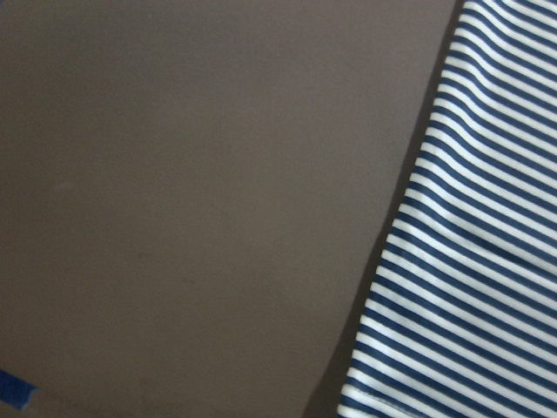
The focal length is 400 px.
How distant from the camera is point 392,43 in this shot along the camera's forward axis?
0.549 feet

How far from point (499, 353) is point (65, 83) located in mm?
200

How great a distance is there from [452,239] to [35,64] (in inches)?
7.26

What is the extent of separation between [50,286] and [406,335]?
136 mm

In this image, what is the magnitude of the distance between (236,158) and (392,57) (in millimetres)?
76

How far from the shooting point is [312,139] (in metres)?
0.162

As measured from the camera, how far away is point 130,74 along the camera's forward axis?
16.7cm

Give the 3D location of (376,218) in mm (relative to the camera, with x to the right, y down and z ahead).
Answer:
(38, 3, 158)

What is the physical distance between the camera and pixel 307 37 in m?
0.168

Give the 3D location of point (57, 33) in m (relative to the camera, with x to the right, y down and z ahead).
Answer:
(-0.094, -0.075, 0.170)

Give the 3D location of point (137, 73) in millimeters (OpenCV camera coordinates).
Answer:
(-58, -57, 167)

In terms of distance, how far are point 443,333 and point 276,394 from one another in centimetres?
6.6

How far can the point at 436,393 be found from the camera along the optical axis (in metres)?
0.145

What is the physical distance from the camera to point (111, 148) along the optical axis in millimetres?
163

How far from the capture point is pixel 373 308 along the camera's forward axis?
0.149 m

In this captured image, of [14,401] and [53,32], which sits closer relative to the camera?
[14,401]

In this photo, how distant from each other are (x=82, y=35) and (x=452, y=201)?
166 mm

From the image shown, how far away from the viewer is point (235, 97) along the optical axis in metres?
0.165

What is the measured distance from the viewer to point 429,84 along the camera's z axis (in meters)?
0.165
